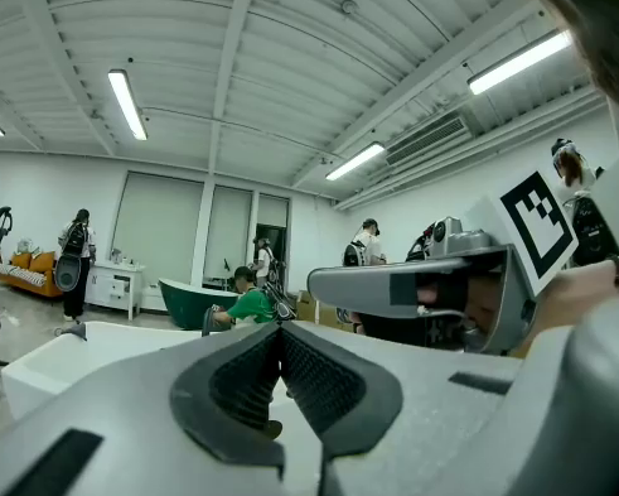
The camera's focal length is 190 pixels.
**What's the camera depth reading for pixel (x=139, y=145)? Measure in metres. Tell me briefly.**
The distance between the lens and pixel (x=139, y=145) is 2.25 meters.

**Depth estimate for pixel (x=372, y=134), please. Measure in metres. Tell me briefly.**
The depth of pixel (x=372, y=134) is 2.47 meters.

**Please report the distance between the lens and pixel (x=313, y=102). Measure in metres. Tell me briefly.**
The distance between the lens and pixel (x=313, y=102) is 1.92 meters.

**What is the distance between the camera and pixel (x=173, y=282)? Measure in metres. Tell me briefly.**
In camera coordinates, pixel (x=173, y=282) has a depth of 2.58 meters.

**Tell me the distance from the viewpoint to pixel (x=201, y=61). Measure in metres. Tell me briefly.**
The estimated depth of pixel (x=201, y=61) from the camera is 1.16 meters.

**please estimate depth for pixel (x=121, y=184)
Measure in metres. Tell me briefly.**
The camera sees pixel (x=121, y=184) at a depth of 2.35 meters.

